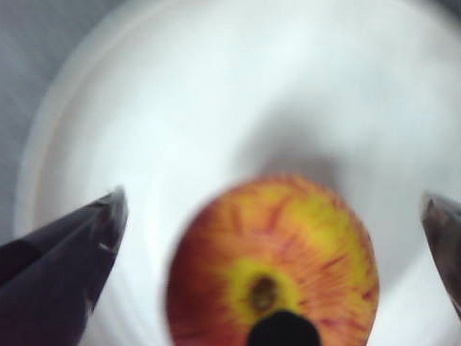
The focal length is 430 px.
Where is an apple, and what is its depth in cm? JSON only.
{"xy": [274, 268], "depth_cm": 11.5}
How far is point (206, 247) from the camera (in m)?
0.119
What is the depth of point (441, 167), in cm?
18.0
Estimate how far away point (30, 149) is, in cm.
20.2
